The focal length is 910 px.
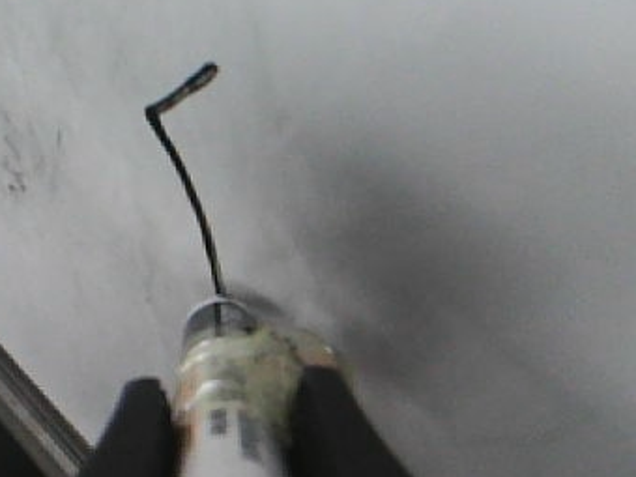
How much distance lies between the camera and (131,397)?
0.105 m

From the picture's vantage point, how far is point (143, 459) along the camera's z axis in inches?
3.53

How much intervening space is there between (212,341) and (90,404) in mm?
130

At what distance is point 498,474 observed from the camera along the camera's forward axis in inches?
6.93

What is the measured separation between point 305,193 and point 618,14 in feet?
0.220

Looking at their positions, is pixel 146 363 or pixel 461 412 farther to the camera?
pixel 146 363

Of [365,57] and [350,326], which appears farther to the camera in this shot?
[350,326]

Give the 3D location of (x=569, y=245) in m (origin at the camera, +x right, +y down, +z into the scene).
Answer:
(0.040, 0.001, 0.154)

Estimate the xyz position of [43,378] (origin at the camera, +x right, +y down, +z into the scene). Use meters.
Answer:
(-0.077, 0.040, 0.254)

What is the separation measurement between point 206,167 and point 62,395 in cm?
9.5

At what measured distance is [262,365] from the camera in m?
0.117

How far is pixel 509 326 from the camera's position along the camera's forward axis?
16.5 cm

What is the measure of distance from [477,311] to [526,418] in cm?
2.1

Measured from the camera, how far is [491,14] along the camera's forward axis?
0.148 metres

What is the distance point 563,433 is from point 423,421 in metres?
0.027

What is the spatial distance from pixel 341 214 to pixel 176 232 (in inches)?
1.79

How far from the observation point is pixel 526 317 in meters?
0.162

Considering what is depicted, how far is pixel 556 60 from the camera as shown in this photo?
0.145 metres

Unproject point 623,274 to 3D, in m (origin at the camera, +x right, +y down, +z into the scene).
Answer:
(0.047, 0.005, 0.150)

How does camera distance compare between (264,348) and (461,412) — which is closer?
(264,348)

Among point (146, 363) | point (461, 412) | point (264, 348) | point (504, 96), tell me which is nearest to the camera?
point (264, 348)

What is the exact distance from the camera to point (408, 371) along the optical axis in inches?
7.10

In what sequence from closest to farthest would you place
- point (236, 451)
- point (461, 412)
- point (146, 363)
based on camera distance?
point (236, 451), point (461, 412), point (146, 363)
